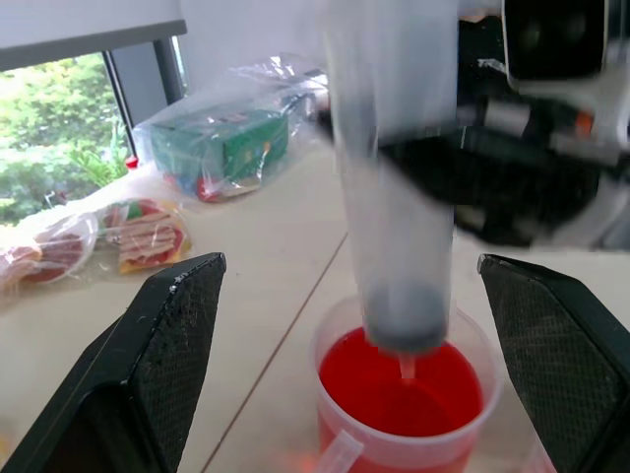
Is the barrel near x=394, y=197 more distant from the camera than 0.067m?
Yes.

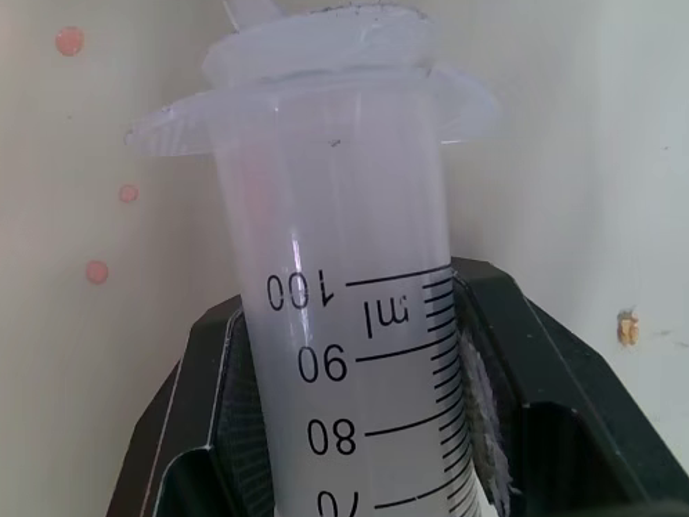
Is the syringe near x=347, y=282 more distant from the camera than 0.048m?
Yes.

